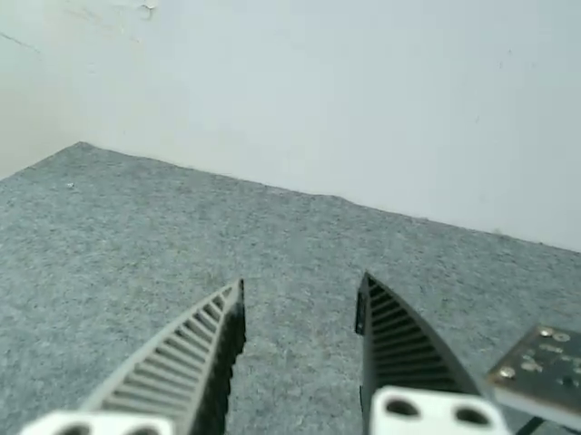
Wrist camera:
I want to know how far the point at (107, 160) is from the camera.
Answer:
52.9 cm.
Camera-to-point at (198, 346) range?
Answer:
9.8 cm.
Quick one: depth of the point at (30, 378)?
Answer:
26.5 cm.
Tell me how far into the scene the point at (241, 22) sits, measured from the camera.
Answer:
43.2 cm.
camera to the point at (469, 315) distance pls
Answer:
34.6 cm.
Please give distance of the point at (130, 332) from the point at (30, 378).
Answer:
6.6 cm.
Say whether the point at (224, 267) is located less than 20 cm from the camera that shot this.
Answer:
No.
